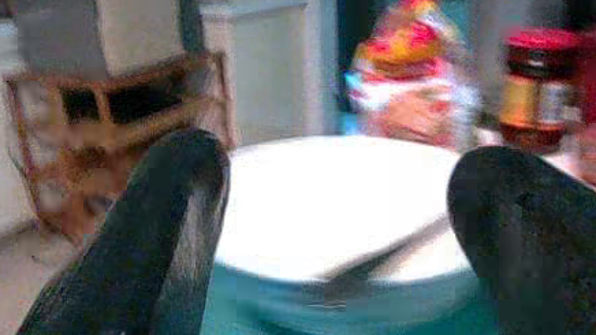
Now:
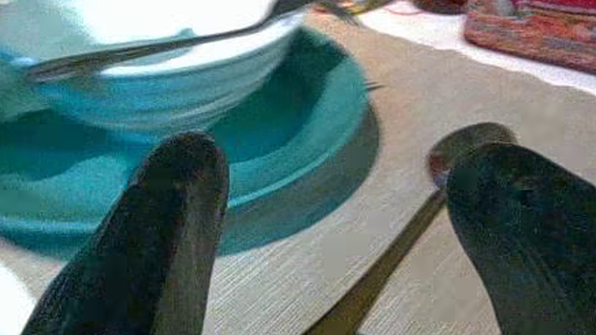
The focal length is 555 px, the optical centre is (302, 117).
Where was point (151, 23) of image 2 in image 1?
[312, 203]
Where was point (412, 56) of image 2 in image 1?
hidden
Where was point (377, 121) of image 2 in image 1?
hidden
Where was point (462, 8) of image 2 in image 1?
[559, 149]
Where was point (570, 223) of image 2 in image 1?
on the gripper
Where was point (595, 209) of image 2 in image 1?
on the gripper
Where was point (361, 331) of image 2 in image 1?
out of view
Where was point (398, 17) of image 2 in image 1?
hidden
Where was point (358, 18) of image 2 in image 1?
hidden
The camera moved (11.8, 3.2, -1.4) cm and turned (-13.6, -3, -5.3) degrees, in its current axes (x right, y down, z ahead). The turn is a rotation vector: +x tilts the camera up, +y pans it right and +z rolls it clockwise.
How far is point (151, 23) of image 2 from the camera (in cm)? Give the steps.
In image 1: (312, 203)
Lens distortion: small
Without the rotation = (312, 203) rotated by (13.6, 3, 5.3) degrees = (339, 73)
Parallax in x = 339 - 151 = 188 px
Pixels from centre = 339 - 302 = 37 px
Depth = (focal length · move right - pixels from centre · move ahead) / parallax = (555 · 11.8 - 37 · (-1.4)) / 188 = (6549 - (-51.8)) / 188 = 6600.8 / 188 = 35.1 cm
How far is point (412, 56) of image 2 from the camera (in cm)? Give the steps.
In image 1: hidden, so can't triangulate
Estimated depth ≈ 41.6 cm
